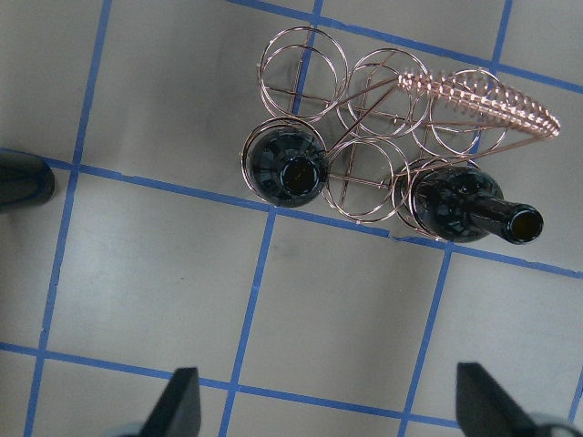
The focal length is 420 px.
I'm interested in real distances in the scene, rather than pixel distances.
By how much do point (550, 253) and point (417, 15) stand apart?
357mm

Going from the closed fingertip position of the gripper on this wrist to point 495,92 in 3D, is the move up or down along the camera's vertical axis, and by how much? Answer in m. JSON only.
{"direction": "up", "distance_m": 0.121}

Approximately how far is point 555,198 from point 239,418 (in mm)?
509

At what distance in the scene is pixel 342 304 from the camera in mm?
548

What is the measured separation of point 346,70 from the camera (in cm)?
51.1

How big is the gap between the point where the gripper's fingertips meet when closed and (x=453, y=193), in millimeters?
261

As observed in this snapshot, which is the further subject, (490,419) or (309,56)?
(309,56)

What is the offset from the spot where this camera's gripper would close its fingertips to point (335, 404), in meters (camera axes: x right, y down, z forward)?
(0.041, 0.193, 0.402)

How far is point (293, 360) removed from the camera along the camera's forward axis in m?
0.551

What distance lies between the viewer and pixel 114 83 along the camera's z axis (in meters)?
0.499

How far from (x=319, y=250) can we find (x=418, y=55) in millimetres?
275

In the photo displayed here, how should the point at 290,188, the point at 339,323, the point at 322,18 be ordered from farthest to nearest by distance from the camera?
1. the point at 339,323
2. the point at 322,18
3. the point at 290,188

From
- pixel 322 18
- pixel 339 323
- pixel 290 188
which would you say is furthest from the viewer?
pixel 339 323

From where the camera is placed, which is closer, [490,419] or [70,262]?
[490,419]

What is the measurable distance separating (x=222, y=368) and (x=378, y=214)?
0.927 feet

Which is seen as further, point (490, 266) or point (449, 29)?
point (490, 266)

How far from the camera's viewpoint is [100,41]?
19.40 inches

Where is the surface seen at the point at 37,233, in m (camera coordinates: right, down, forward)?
(-0.315, 0.022, 0.510)

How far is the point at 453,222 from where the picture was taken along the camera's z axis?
37.2cm

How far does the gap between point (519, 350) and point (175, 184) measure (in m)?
0.509

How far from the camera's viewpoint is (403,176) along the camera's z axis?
0.489 meters

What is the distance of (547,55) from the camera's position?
1.760 ft

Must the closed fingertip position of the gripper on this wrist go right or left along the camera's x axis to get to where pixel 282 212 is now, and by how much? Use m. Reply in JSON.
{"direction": "left", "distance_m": 0.029}

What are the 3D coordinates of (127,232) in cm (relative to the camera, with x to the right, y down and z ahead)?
(-20.9, 2.1, 51.8)

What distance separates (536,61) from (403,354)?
41.8 cm

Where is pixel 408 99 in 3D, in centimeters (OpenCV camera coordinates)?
(14.0, -14.5, 52.7)

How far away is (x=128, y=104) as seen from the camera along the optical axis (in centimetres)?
50.3
